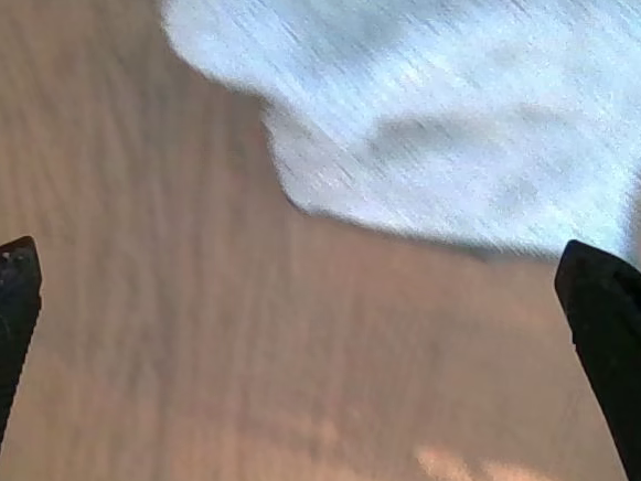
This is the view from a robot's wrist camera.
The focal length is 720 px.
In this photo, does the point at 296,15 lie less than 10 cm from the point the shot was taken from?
nope
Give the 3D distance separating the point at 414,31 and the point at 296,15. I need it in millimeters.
approx. 32 mm
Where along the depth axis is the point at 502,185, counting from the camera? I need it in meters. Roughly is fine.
approx. 0.28 m
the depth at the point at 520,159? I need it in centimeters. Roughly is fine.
approx. 27 cm
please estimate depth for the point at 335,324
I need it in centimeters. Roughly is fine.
approx. 33 cm
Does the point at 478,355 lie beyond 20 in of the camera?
nope
